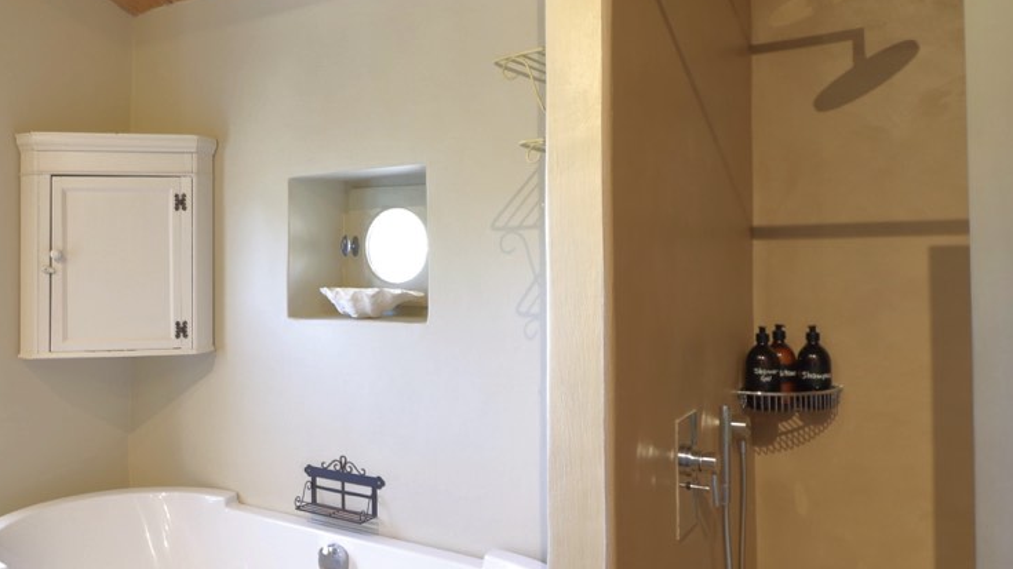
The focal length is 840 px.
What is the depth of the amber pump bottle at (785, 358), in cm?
214.6
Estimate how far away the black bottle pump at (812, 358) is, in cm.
213.3
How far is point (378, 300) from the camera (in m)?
2.729
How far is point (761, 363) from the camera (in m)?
2.143
